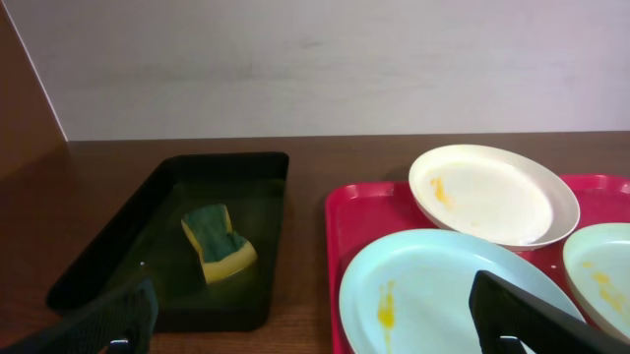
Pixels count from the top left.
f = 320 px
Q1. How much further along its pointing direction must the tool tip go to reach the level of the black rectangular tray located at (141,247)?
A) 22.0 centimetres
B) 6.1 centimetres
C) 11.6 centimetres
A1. A

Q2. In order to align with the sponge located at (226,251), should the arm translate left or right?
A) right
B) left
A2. B

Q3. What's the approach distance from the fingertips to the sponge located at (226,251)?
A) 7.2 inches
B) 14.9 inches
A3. A

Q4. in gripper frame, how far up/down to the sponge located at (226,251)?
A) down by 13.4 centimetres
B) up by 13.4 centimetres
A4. A

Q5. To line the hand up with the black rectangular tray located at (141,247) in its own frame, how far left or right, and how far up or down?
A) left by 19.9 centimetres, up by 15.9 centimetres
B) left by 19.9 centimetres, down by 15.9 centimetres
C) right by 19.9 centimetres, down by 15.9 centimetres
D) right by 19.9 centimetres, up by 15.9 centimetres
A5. B

